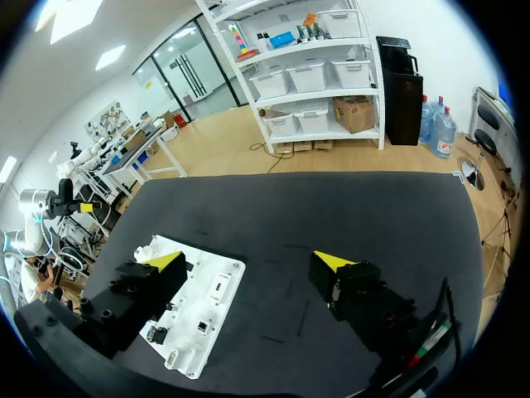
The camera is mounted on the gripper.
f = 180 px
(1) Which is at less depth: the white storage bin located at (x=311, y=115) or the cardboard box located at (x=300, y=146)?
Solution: The white storage bin.
